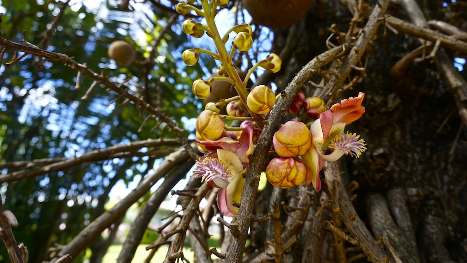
Which one's further back, the surface at (450,211) or the thorny branch at (355,220)? Use a full sentence. Measured from the camera, the farther of the surface at (450,211) and the thorny branch at (355,220) is the surface at (450,211).
Find the distance between the dry branch at (150,212) and the camera. Use a full sentence. The camera depth at the dry branch at (150,212) is 0.898 meters.
I need to know: is the surface at (451,190) over 2 meters from the camera? Reply YES or NO. NO
Depth of the surface at (412,205) from the viewer? Use a full sentence. The z-distance from the camera to the surface at (412,205) is 0.875 meters.
What's the depth to the surface at (448,194)? Tell me briefly. The camera depth at the surface at (448,194) is 0.904 meters.
distance the dry branch at (150,212) and the thorny branch at (355,220)
Use a full sentence. The straight-line distance between the dry branch at (150,212) and the thorny branch at (355,220) is 0.444 meters.
